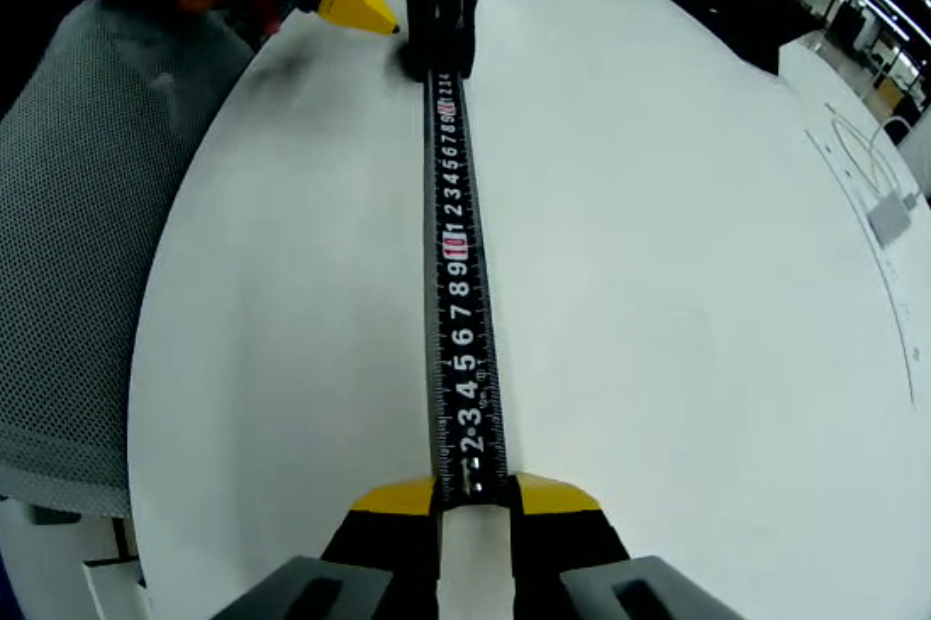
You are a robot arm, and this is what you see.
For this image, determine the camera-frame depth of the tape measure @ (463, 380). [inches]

around 5.0 in

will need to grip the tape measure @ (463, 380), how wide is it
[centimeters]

around 2.4 cm

